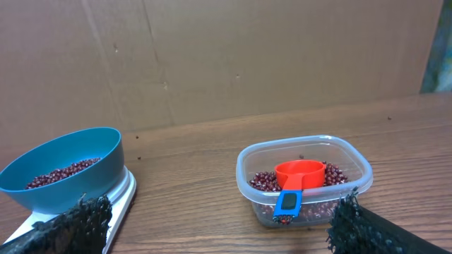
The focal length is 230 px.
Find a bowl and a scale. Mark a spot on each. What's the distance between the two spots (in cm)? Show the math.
Bowl: at (322, 147), depth ≈ 33.7 cm
Scale: at (121, 192), depth ≈ 36.0 cm
Gap across the image ≈ 31.5 cm
Depth gap = 36.0 - 33.7 = 2.3 cm
Distance = sqrt(gap across the image^2 + depth gap^2) = sqrt(31.5^2 + 2.3^2) = 31.6 cm
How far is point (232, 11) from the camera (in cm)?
51.9
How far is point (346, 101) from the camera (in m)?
0.606
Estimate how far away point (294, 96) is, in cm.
60.2
